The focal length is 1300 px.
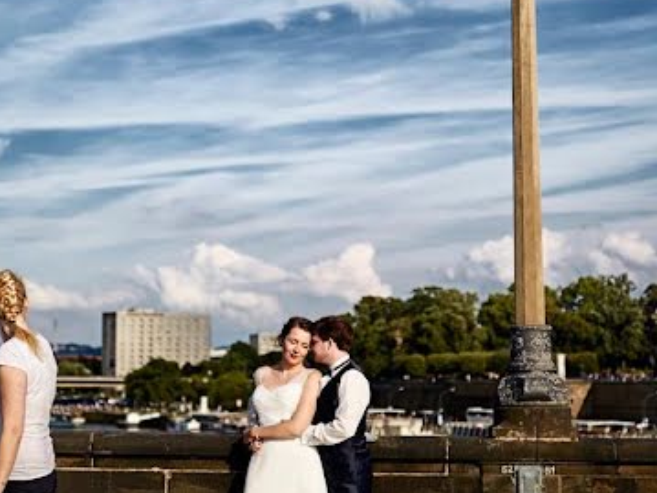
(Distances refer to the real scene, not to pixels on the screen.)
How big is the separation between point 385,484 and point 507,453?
84cm

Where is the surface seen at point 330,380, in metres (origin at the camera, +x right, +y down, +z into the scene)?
(0.01, 0.82, 8.01)

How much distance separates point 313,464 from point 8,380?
2.49 meters

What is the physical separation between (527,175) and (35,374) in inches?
162

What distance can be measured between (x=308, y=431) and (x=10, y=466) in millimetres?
2340

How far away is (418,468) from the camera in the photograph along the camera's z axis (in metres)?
8.73

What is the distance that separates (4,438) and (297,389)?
7.53 feet

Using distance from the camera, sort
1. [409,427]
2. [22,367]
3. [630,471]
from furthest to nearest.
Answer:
[409,427] → [630,471] → [22,367]

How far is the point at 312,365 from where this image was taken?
8055 millimetres

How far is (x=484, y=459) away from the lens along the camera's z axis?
8.69 metres

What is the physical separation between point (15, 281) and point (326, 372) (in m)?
2.49

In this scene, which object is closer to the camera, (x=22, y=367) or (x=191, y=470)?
(x=22, y=367)

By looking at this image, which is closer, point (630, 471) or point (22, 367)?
point (22, 367)

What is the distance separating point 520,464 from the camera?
8.66 metres

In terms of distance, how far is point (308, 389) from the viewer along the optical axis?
7.82 m

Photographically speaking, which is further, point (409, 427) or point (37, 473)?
point (409, 427)

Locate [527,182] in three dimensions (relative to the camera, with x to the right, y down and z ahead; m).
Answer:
(1.39, -0.45, 9.03)

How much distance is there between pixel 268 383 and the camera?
312 inches

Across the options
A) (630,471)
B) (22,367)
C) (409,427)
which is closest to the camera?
(22,367)

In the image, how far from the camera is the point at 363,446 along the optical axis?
8.16 m

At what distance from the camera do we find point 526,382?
28.8 ft

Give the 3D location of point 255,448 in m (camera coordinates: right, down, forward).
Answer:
(-0.44, 1.21, 7.91)

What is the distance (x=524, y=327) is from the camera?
8981 millimetres
